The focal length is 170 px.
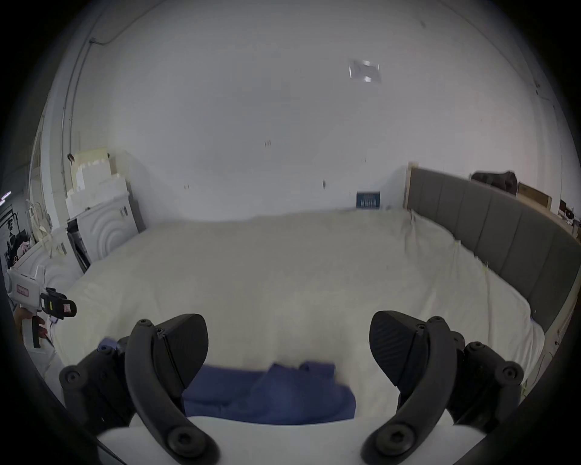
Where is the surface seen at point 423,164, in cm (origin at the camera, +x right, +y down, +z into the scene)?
(97.5, -50.2, 95.1)

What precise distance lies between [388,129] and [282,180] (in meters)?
0.794

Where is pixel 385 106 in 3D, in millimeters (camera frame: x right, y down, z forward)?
(624, -830, 814)

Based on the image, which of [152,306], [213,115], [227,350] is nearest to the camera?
[227,350]

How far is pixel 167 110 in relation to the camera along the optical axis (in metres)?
0.840

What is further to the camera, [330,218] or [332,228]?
[330,218]

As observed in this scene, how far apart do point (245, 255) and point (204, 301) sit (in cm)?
26.5

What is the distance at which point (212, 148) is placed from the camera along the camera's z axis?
3.236ft

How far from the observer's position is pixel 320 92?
32.16 inches

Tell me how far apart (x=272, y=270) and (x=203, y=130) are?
1.041 m

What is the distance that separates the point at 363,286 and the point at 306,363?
27.2 cm

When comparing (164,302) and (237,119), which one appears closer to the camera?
(164,302)

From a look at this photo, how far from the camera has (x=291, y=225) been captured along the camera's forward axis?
909 mm

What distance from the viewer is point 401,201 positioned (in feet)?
3.537

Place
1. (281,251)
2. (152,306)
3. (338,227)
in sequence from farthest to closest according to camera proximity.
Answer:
(338,227) → (281,251) → (152,306)

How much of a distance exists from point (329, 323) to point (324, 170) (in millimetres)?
911

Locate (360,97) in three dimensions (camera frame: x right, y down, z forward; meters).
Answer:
(0.441, -0.855, 0.810)

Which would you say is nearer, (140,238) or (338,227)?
(338,227)

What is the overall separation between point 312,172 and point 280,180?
209mm

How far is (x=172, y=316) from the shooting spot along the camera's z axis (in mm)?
376

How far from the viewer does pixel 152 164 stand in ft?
3.337

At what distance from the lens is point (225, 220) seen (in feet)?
3.728

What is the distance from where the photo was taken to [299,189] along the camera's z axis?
1.087 metres
